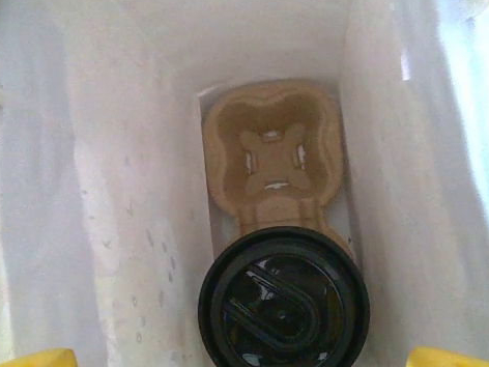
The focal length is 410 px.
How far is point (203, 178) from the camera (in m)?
0.302
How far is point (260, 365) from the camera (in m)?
0.207
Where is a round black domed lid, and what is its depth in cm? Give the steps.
Location: (284, 300)
Opposite edges: (199, 312), (368, 312)
Apparent size = 368 − 199 = 169 px
True size ≈ 8.8 cm
Depth = focal length × true size / apparent size = 410 × 8.8 / 169 = 21.3 cm
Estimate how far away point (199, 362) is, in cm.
23.4
